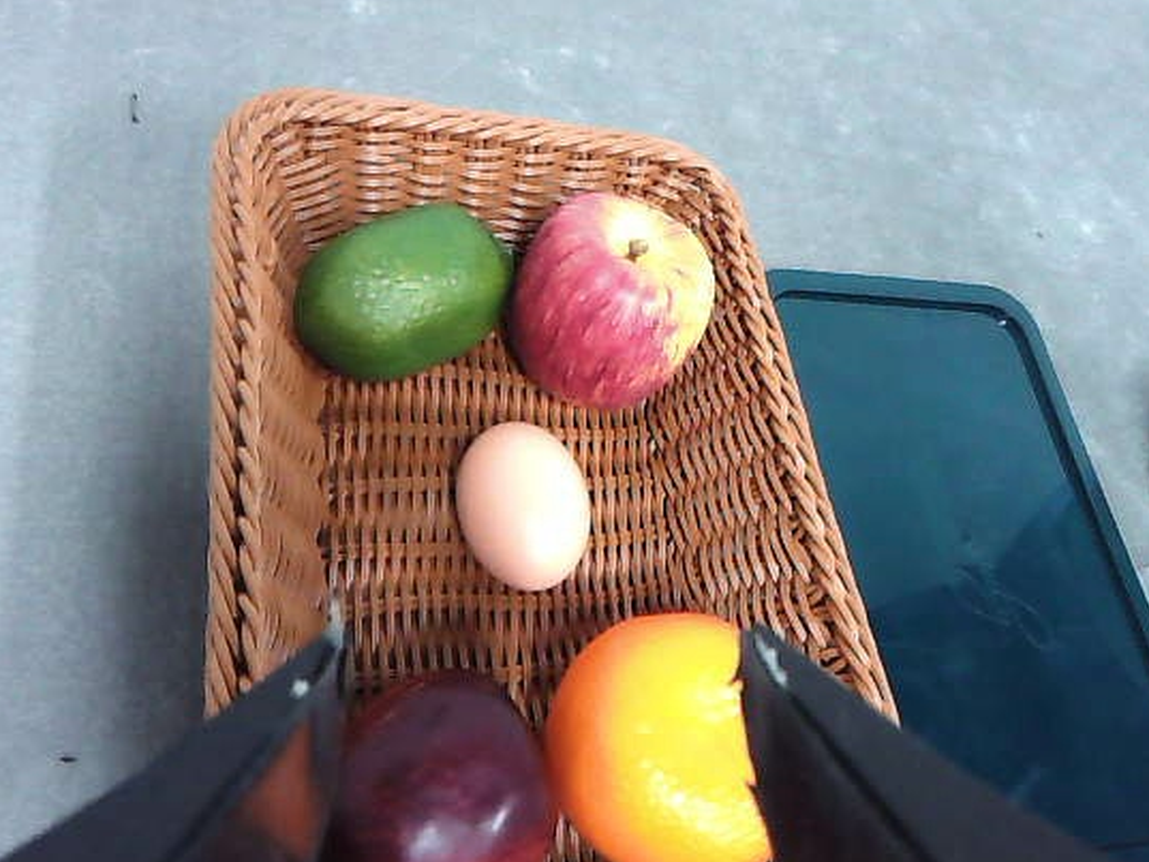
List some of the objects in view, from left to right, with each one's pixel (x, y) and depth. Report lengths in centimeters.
1. green avocado: [407, 291], 31.8 cm
2. brown egg: [521, 493], 31.3 cm
3. red apple: [610, 296], 32.4 cm

